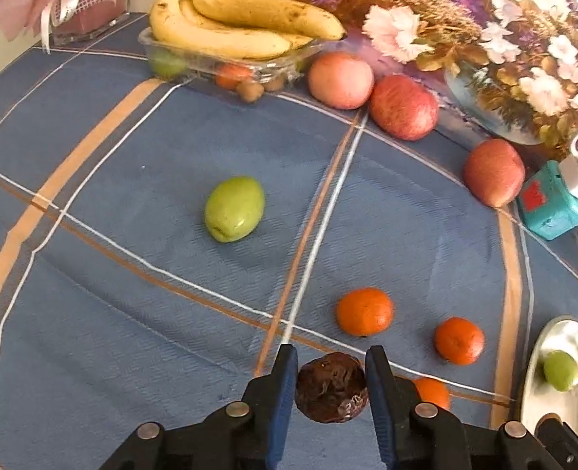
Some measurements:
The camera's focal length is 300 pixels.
does the green fruit at (234,215) exceed 9 cm in distance from the camera -> yes
Which is further off, pixel (135,259) or pixel (451,71)? -> pixel (451,71)
Find a dark wrinkled fruit. Give the pixel, then the depth in centimeters. -> (331,388), 10.8 cm
i need the depth for the teal box
Measure in centimeters. -> 26.7
